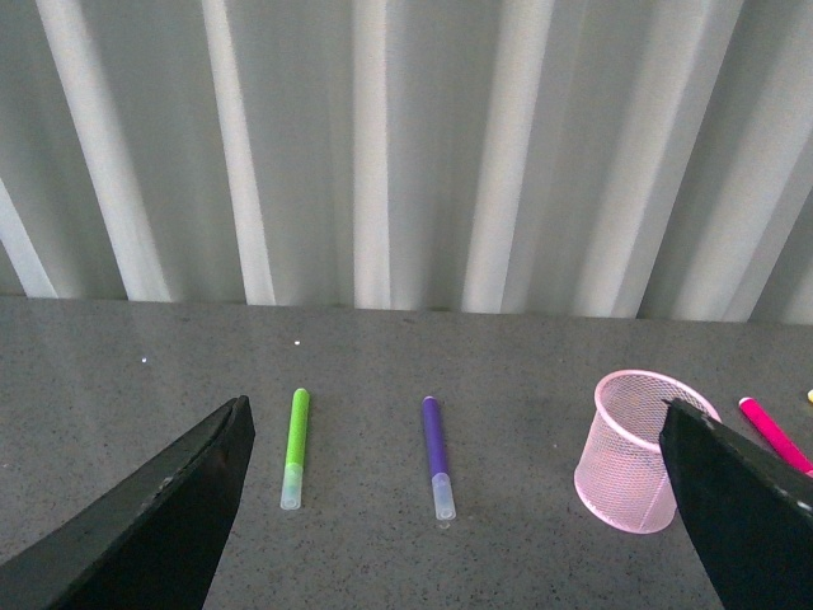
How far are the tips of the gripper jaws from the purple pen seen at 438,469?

Distance is 35.0 cm.

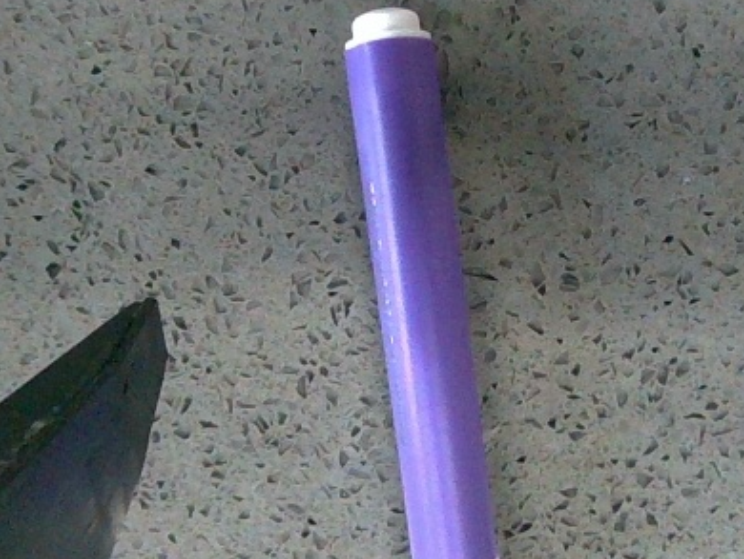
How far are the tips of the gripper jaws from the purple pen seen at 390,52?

Distance is 5.0 cm.

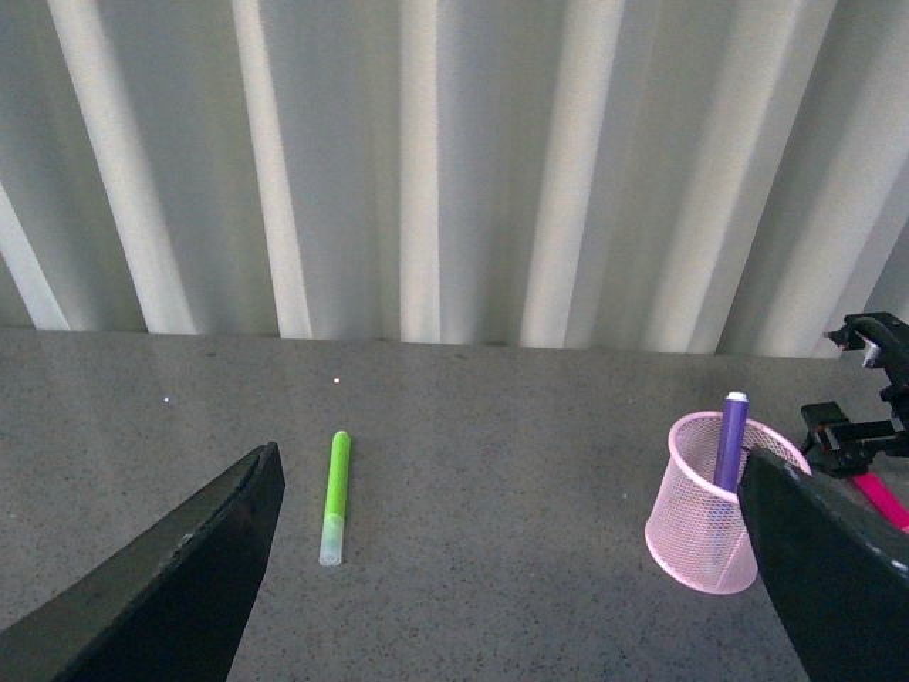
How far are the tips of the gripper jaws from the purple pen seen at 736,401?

Distance is 34.9 cm.

